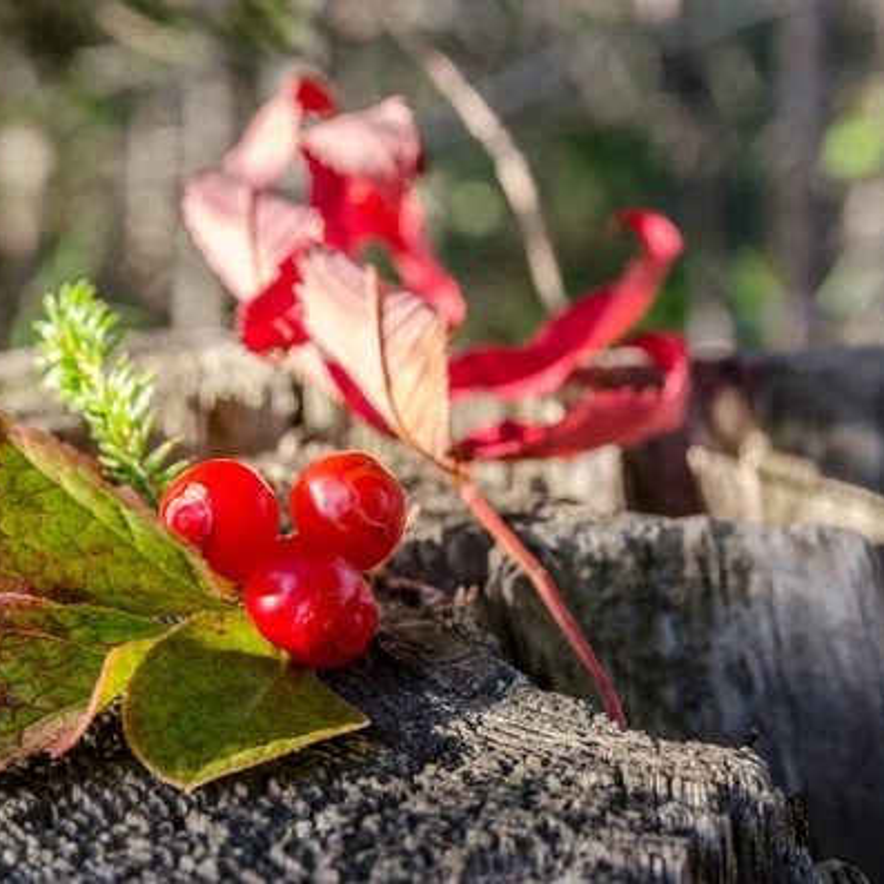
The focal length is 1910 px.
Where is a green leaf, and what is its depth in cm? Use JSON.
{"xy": [50, 526], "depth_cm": 13.7}
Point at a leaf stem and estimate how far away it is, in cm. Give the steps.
Location: (544, 593)
Edge pixels: (459, 477), (624, 729)
Apparent size = sqrt((624 - 459)**2 + (729 - 477)**2) = 301 px
Real size ~ 2.5 cm
Depth = focal length * real size / apparent size = 1910 * 2.5 / 301 = 15.9 cm
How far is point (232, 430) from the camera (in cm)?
21.4
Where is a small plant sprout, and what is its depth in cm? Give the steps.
Location: (103, 388)
Edge pixels: (56, 295), (159, 497)
Apparent size = sqrt((159 - 56)**2 + (497 - 295)**2) = 227 px
Real size ~ 1.9 cm
Depth = focal length * real size / apparent size = 1910 * 1.9 / 227 = 16.0 cm
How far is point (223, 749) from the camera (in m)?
0.13
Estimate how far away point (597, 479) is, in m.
0.21
